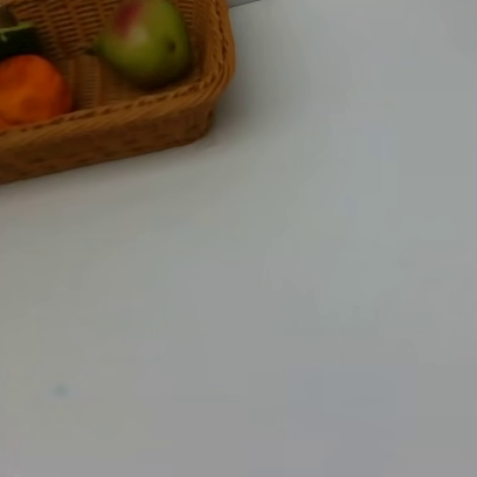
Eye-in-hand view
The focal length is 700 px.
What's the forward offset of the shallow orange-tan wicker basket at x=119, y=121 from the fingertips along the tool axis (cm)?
Around 37.9 centimetres to go.
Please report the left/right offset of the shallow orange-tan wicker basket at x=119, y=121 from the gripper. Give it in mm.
That's 92 millimetres left.
